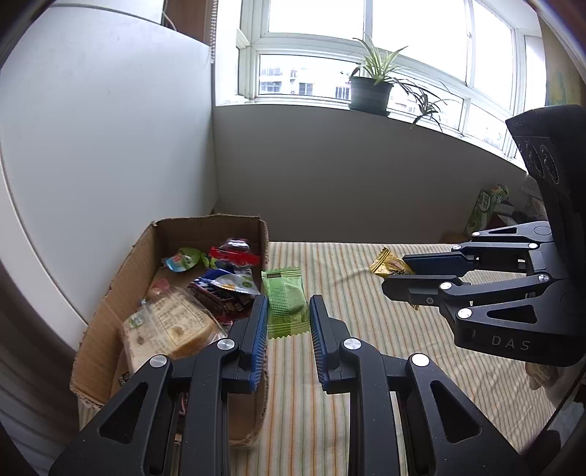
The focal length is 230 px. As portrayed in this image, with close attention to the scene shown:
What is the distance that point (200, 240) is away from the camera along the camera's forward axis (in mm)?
302

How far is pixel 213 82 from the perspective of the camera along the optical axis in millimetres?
511

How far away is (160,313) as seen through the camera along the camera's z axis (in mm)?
169

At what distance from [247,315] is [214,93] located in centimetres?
62.9

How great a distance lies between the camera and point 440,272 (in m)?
0.135

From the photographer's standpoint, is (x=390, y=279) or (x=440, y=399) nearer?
(x=440, y=399)

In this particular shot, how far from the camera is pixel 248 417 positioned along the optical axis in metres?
0.149

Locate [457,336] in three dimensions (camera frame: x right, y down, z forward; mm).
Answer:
(74, 41, 72)

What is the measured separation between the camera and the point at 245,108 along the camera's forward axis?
57.0cm

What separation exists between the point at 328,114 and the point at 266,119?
185 mm

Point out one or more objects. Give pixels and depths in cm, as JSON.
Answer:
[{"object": "green snack packet", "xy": [285, 304], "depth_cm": 11.7}]

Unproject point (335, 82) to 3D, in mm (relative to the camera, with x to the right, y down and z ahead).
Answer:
(286, -1005, 1121)

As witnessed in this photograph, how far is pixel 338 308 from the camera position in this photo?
25.6 centimetres

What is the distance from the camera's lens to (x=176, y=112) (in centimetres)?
36.0

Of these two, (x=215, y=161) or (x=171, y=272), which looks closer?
(x=171, y=272)

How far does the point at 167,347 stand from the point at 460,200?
106.6cm

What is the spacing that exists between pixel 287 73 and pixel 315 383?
1.472 meters

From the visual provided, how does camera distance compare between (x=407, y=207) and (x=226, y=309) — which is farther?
(x=407, y=207)
